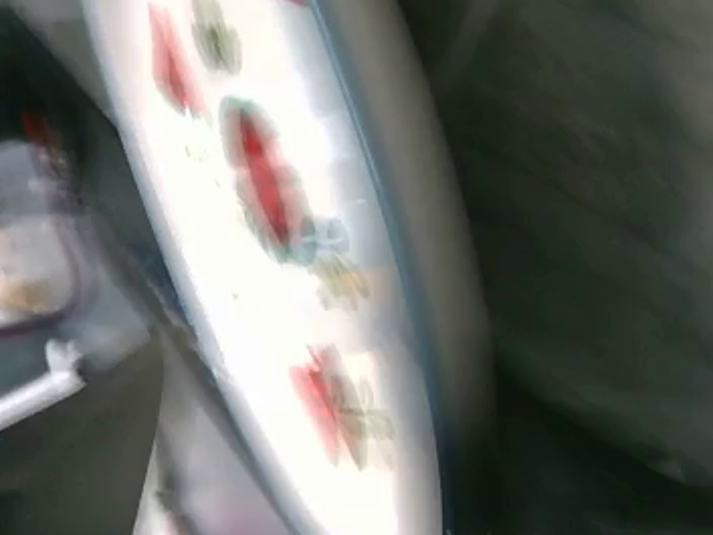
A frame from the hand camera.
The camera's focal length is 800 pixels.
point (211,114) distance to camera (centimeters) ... 21.1
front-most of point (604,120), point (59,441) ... point (59,441)
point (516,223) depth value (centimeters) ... 14.4
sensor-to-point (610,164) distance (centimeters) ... 12.0
